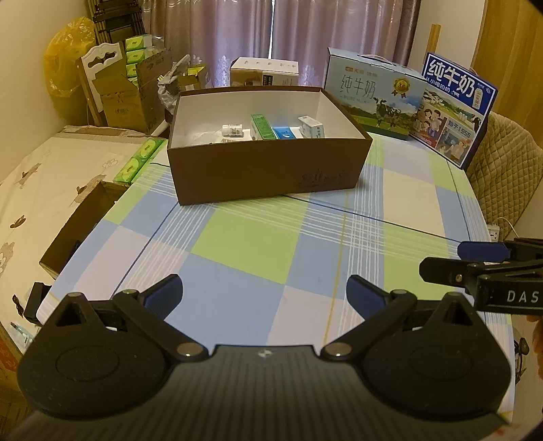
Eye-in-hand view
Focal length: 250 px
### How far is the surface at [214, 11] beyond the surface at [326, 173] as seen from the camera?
791 millimetres

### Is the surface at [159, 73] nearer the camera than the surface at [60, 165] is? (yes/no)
no

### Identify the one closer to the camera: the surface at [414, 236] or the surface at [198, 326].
the surface at [198, 326]

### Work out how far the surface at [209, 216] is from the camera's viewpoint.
421 millimetres

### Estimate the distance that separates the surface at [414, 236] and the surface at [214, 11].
1714 millimetres

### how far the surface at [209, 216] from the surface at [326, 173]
219 millimetres

